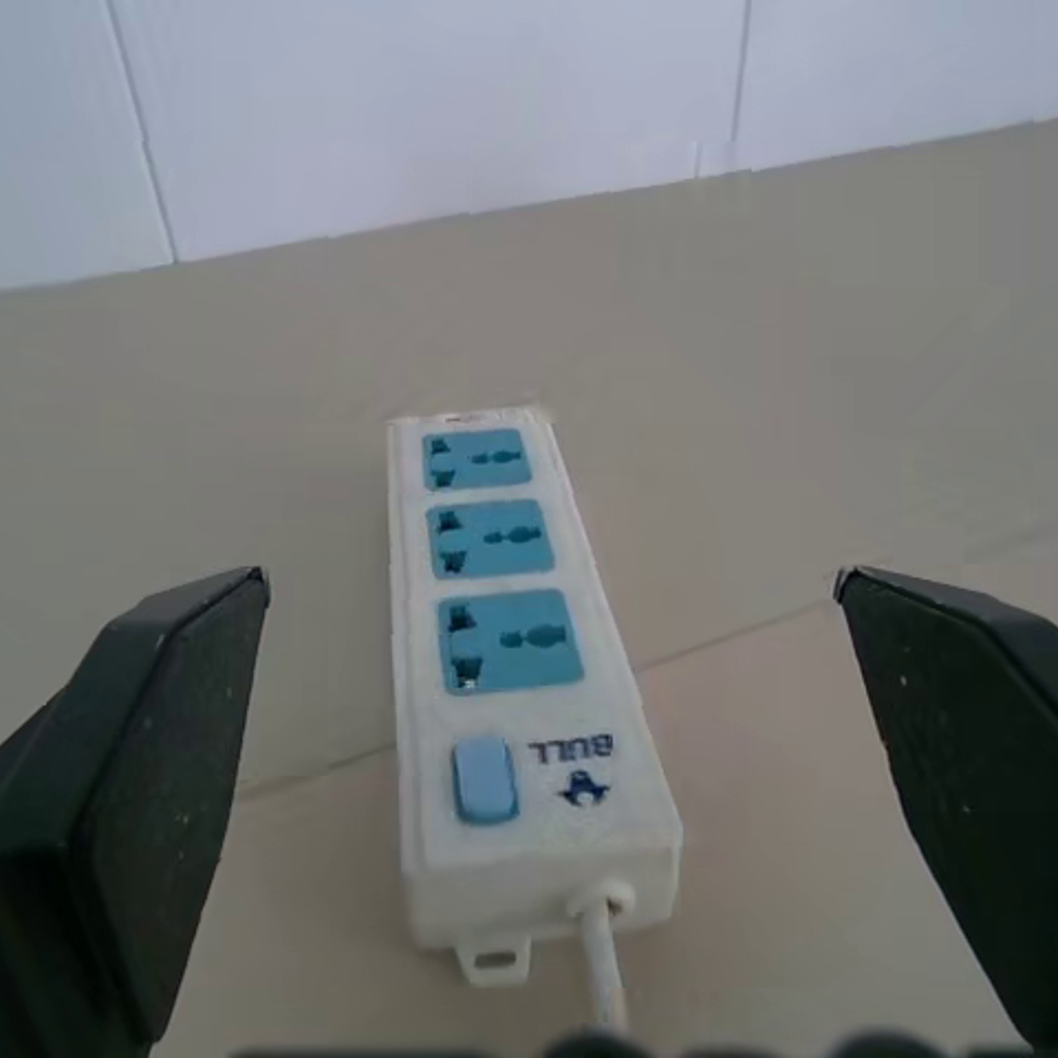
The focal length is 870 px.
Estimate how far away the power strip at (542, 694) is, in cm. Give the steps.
True span ≈ 5.3 cm
Endpoints: (395, 701), (635, 691)
Span in the image = √((635 − 395)² + (701 − 691)²) = 240 px
Distance = focal length × true span / span in the image = 870 × 5.3 / 240 = 19.2 cm
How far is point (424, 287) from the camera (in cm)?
47.1
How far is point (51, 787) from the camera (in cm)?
6.1
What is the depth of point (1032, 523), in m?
0.292
